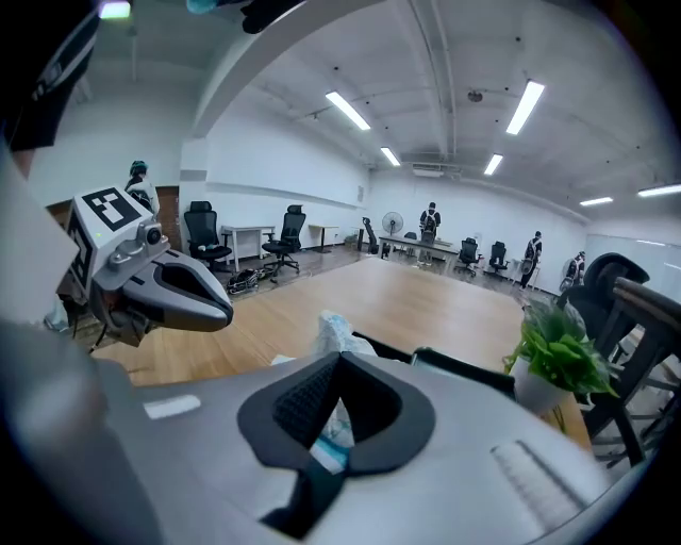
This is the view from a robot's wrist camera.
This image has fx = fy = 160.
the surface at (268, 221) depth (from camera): 3.09 metres
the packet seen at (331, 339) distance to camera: 0.13 metres
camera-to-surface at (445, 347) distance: 0.28 metres
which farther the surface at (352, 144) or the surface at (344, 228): the surface at (344, 228)
